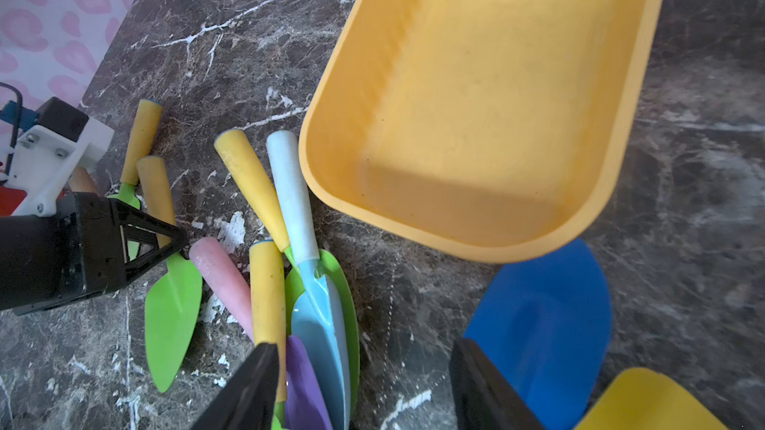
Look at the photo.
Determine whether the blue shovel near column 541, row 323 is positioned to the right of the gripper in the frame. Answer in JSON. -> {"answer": true}
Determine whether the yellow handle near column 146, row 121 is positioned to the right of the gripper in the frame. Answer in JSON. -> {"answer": false}
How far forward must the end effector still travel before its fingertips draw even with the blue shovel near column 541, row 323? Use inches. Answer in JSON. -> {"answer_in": 2.2}
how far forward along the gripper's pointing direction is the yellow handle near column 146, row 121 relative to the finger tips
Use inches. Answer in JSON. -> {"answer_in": 12.0}
